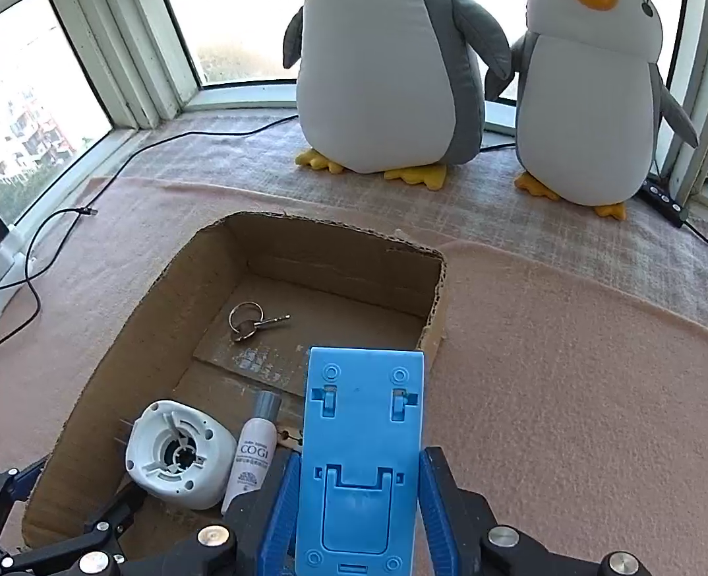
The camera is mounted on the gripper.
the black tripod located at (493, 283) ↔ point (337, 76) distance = no black tripod in this image
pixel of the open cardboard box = (438, 292)
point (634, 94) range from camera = 22.1 centimetres
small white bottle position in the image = (250, 457)
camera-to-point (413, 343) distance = 24.7 centimetres
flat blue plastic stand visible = yes
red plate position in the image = no red plate in this image
